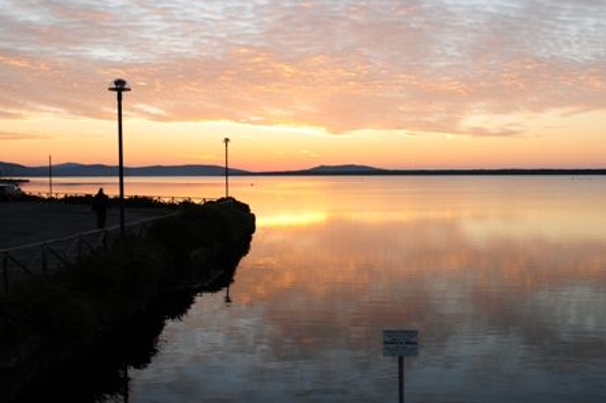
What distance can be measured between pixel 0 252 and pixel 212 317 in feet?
28.6

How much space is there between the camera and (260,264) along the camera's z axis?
124ft

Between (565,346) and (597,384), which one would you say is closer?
(597,384)

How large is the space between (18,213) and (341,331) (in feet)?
120

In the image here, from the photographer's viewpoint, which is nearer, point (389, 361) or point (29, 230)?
point (389, 361)

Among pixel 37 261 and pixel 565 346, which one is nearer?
pixel 565 346

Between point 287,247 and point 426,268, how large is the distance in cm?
1378

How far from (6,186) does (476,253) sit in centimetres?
4983

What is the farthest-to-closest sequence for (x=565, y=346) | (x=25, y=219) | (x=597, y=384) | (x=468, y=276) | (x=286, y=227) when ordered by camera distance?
(x=286, y=227), (x=25, y=219), (x=468, y=276), (x=565, y=346), (x=597, y=384)

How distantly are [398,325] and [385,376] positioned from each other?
208 inches

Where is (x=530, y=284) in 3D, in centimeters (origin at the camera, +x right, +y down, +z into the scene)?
(979, 361, 2872)

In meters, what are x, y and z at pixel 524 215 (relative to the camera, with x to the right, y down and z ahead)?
(24.50, 1.54, 73.27)

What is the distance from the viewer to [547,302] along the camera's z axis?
24.8 meters

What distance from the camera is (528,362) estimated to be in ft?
56.0

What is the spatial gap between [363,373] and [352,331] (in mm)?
4488

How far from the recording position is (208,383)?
52.4 ft

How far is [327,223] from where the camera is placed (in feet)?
223

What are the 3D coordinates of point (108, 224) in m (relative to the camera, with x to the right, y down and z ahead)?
(-11.45, 1.36, 40.55)

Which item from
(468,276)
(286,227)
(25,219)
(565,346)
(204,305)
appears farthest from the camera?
(286,227)

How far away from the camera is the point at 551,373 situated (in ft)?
52.8

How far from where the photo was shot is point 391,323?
21.9 metres

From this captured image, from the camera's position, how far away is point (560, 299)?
25.2 meters

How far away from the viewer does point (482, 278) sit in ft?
101
